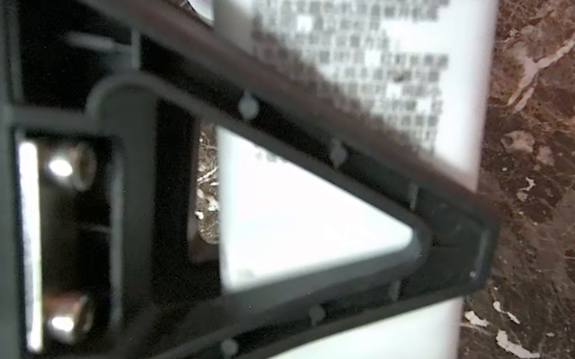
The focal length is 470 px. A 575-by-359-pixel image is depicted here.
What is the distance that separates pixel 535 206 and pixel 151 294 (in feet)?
0.707

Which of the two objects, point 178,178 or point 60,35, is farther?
point 178,178

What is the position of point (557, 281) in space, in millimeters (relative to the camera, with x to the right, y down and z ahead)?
(136, 48, 219)

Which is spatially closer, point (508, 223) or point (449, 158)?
point (449, 158)

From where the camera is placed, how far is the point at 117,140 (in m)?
0.069

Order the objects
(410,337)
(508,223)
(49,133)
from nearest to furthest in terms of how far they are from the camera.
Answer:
(49,133) < (410,337) < (508,223)

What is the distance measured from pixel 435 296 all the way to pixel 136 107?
2.20 inches

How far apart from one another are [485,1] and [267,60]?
0.121 ft

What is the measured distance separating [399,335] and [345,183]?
31mm

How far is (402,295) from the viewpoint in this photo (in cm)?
8.1

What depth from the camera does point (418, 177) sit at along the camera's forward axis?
2.91 inches

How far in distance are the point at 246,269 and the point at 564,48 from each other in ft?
0.821

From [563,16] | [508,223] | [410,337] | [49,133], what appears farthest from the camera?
[563,16]

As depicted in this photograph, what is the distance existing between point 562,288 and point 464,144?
183 mm

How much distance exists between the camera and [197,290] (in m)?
0.091

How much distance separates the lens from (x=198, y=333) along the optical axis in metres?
0.077

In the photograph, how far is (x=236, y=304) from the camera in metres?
0.081

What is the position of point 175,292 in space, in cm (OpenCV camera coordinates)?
(-2.1, 2.0, 8.9)

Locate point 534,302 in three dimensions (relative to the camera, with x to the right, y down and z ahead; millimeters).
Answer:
(124, 58, 220)

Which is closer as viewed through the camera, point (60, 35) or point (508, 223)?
point (60, 35)

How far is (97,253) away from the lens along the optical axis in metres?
0.074

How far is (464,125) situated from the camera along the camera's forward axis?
0.260 feet

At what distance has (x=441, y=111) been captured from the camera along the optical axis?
7.9 centimetres
